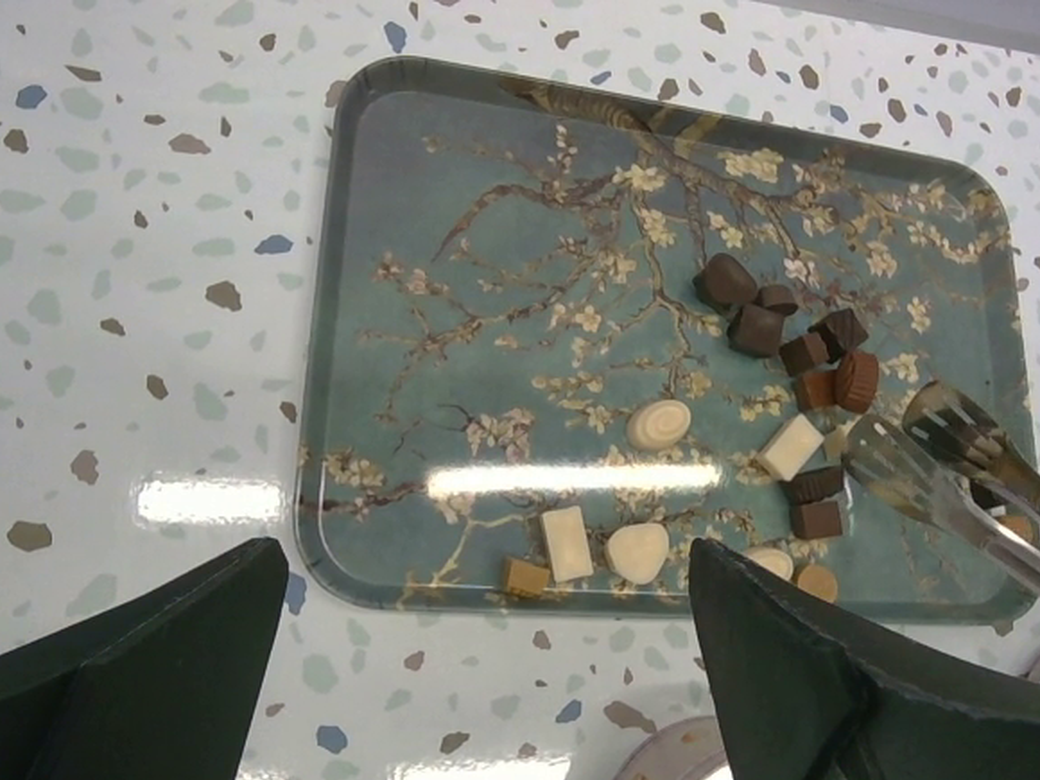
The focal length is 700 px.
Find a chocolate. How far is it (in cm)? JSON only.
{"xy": [800, 354], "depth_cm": 40.8}
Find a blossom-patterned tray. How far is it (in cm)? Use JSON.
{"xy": [520, 228], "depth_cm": 40.5}
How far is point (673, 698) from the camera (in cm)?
37.8
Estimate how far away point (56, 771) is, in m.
0.073
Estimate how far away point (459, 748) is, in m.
0.350
